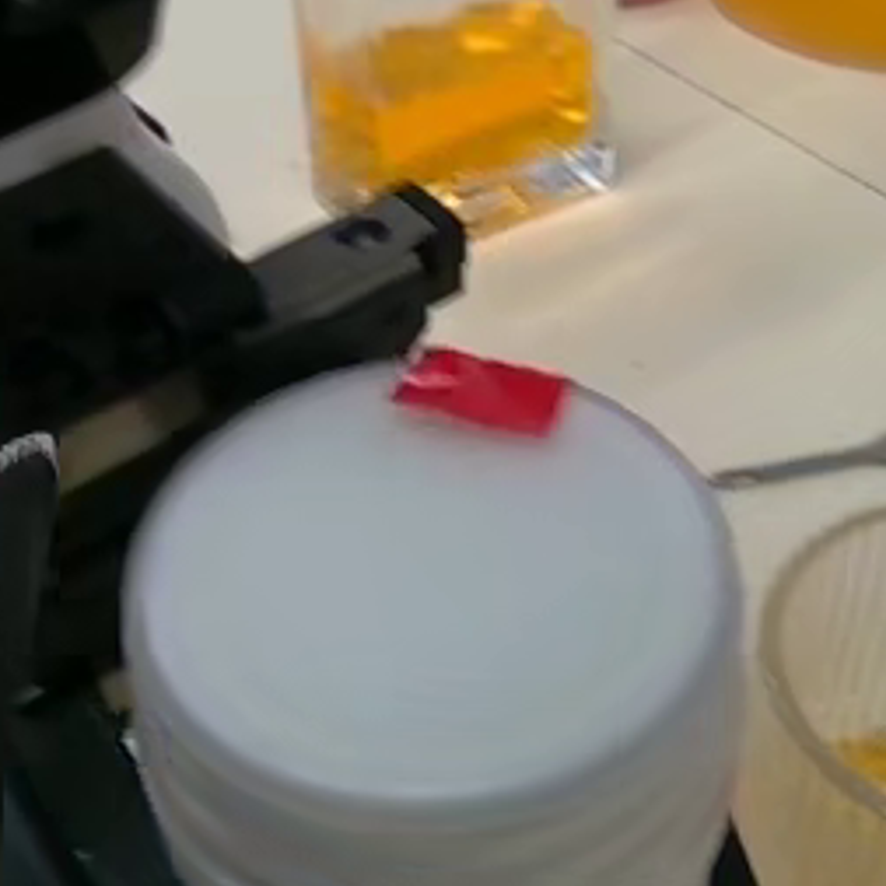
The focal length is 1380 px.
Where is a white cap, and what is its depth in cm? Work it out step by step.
Position in the image: (432, 646)
Endpoints: (130, 666), (741, 717)
Apparent size = √((741 - 130)² + (717 - 666)²) = 613 px
Actual size ≈ 4.0 cm
Depth = focal length × actual size / apparent size = 1380 × 4.0 / 613 = 9.0 cm
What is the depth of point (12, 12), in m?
0.112
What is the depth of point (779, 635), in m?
0.205
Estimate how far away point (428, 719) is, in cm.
8.0
